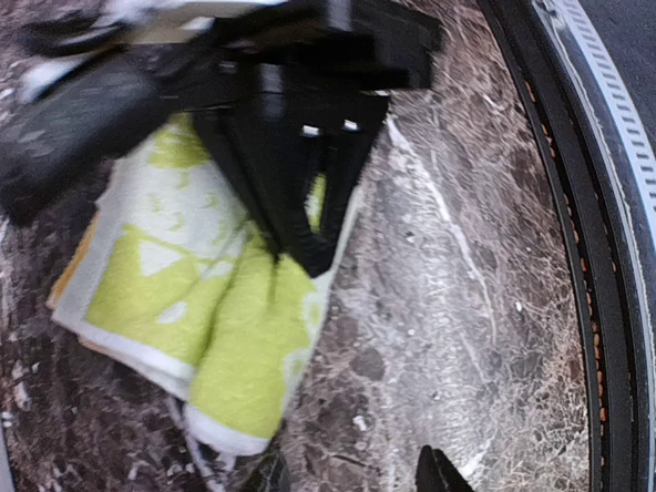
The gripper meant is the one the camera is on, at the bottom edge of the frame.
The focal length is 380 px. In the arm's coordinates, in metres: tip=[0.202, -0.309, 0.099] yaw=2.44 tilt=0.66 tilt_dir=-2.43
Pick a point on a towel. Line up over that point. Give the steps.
Towel: at (173, 288)
Spot straight below the gripper: (333, 420)
Gap right in the image ~ -0.070 m
Gap up in the image ~ 0.060 m
Image right, in the arm's axes = (cos(yaw), sin(yaw)) = (cos(2.44), sin(2.44)) = (-0.764, 0.645)
Image up, in the arm's axes = (-sin(yaw), cos(yaw)) = (-0.645, -0.764)
Move = gap right * image right + gap up * image up = -0.070 * (-0.764, 0.645) + 0.060 * (-0.645, -0.764) = (0.015, -0.091) m
Goal = tip + move = (0.202, -0.309) + (0.015, -0.091) = (0.217, -0.400) m
Distance to move = sqrt(0.015**2 + (-0.091)**2) = 0.092 m
Already lined up (within 0.02 m)? 0.092 >= 0.02, so no
